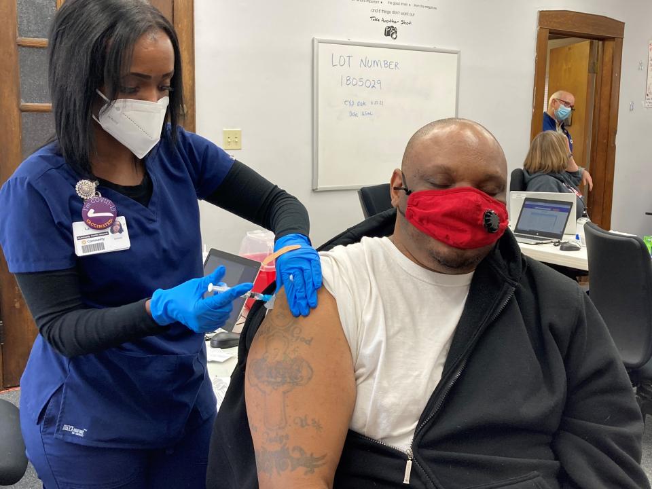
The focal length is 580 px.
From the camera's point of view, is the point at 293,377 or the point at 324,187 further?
the point at 324,187

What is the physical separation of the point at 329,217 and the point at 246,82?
40.2 inches

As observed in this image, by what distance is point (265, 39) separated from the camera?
343cm

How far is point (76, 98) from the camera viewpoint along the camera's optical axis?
42.0 inches

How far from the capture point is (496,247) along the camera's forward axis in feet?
3.89

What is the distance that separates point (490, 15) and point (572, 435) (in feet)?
12.8

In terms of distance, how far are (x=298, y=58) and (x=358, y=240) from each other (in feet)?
8.43

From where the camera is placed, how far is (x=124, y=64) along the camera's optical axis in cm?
107

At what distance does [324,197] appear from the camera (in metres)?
3.80

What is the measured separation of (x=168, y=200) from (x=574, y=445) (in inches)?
36.7

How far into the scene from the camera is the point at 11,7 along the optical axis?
2.72 metres

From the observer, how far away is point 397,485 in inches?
38.6

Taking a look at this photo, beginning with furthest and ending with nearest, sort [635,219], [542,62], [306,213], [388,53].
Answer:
1. [635,219]
2. [542,62]
3. [388,53]
4. [306,213]

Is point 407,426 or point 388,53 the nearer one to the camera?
point 407,426

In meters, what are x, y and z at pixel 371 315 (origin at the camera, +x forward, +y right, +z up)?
(1.07, 0.08, -0.13)

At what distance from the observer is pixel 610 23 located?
498 centimetres

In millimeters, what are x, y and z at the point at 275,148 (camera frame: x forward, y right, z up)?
(3564, -313, 595)

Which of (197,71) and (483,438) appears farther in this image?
(197,71)

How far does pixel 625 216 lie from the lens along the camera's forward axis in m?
5.43

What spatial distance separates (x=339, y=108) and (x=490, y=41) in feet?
4.77

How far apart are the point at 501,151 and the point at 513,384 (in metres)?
0.44

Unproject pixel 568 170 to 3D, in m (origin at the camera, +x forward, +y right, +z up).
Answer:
(4.15, 1.74, 0.54)

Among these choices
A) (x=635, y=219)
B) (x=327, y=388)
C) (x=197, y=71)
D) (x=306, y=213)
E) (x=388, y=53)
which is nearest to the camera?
(x=327, y=388)
